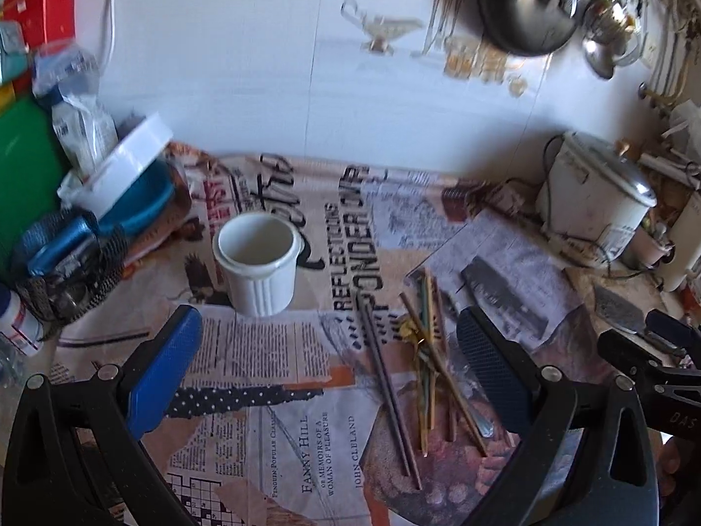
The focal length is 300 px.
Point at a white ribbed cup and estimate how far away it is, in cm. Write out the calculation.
Position in the image: (258, 248)
Edge pixels: (245, 213), (281, 311)
Apparent size = sqrt((281 - 245)**2 + (311 - 213)**2) = 104 px
Actual size ~ 11.9 cm
Distance from the camera = focal length * actual size / apparent size = 300 * 11.9 / 104 = 34.3 cm
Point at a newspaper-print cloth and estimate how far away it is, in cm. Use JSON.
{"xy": [272, 442], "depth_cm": 22.9}
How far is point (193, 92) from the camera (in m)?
0.42
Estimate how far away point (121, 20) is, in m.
0.31
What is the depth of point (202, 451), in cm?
20.8
